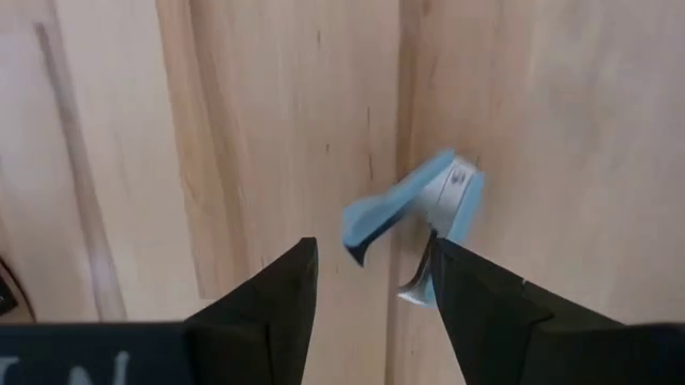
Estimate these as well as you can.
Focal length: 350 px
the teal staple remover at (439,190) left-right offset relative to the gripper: Right 2.6 cm
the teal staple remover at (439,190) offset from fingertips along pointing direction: 3.1 cm
